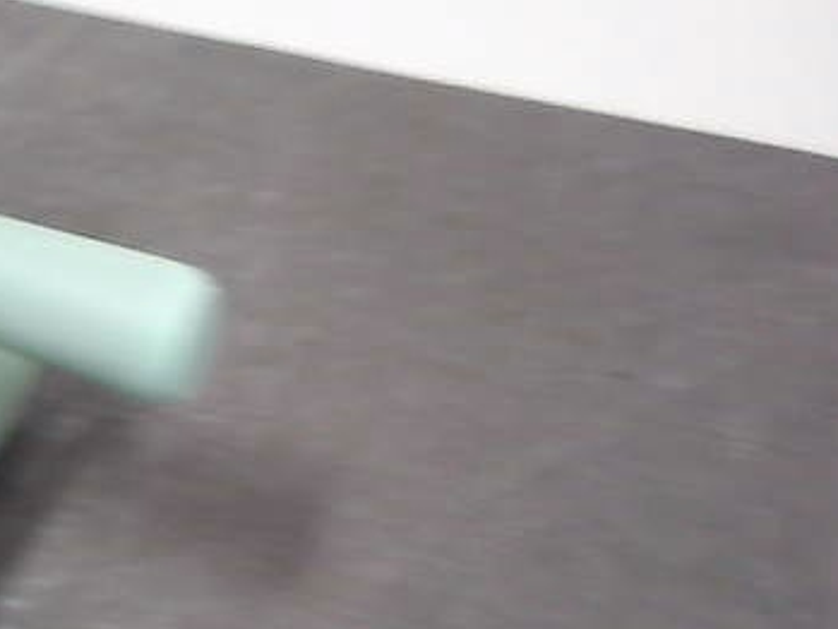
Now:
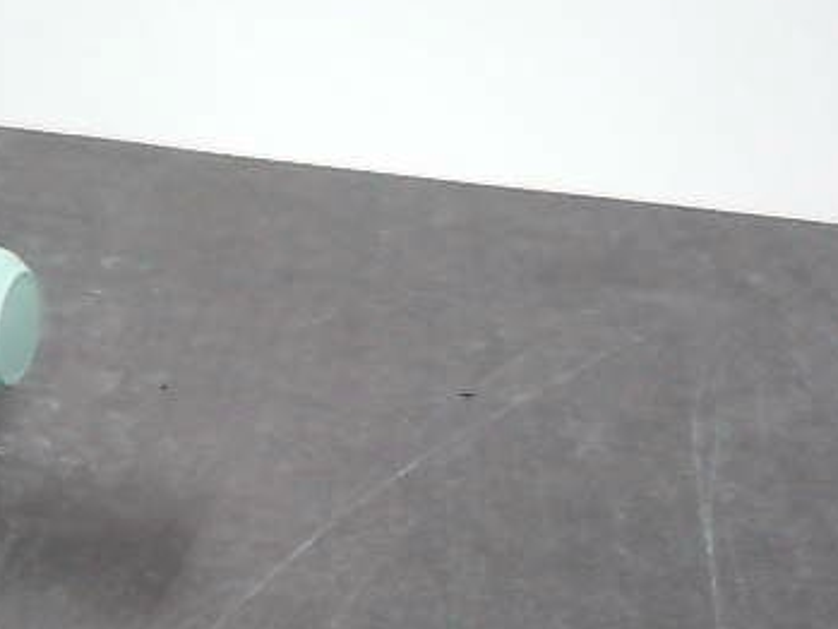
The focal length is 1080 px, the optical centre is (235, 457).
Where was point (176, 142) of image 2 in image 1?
[341, 57]
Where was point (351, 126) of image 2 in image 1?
[527, 52]
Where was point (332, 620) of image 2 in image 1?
[455, 614]
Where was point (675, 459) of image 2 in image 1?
[830, 467]
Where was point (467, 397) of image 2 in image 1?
[619, 377]
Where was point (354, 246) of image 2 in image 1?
[515, 191]
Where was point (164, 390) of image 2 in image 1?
[309, 346]
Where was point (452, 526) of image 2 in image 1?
[586, 523]
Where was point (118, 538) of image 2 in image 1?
[254, 506]
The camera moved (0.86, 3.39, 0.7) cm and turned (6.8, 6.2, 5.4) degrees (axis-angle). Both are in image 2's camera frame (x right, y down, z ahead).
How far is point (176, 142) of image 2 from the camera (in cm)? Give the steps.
In image 1: (341, 57)
Lens distortion: small
Without the rotation = (341, 57) rotated by (-6.8, -6.2, -5.4) degrees = (191, 196)
Disparity in y = 196 - 142 = 54 px
Pixels from centre = 196 - 457 = -261 px
Depth = (focal length × move down - pixels from centre × move ahead) / disparity = (1080 × 3.39 - (-261) × 0.7) / 54 = (3661.2 - (-182.7)) / 54 = 3843.9 / 54 = 71.2 cm
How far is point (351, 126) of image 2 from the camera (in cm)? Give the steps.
In image 1: (527, 52)
Lens distortion: small
Without the rotation = (527, 52) rotated by (-6.8, -6.2, -5.4) degrees = (365, 181)
Disparity in y = 181 - 126 = 55 px
Pixels from centre = 181 - 457 = -276 px
Depth = (focal length × move down - pixels from centre × move ahead) / disparity = (1080 × 3.39 - (-276) × 0.7) / 55 = (3661.2 - (-193.2)) / 55 = 3854.4 / 55 = 70.1 cm
